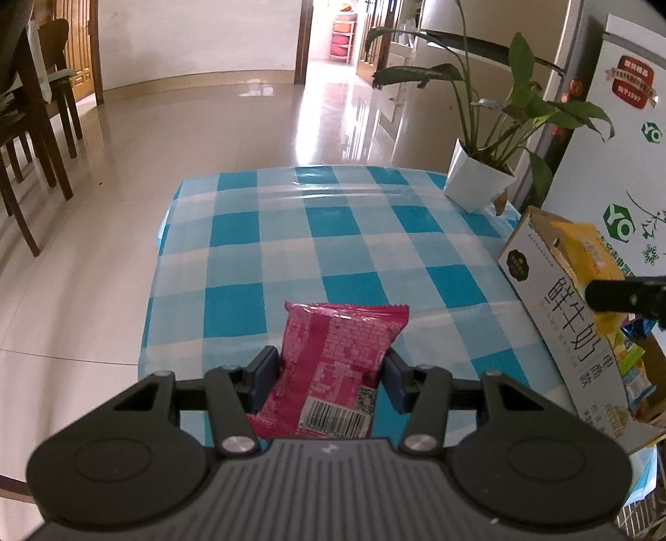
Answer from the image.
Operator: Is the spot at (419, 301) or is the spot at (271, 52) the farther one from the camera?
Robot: The spot at (271, 52)
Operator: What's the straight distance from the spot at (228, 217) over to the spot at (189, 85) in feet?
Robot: 7.8 ft
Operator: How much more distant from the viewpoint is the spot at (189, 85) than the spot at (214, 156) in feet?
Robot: 2.8 ft
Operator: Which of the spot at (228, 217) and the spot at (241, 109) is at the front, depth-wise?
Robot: The spot at (228, 217)
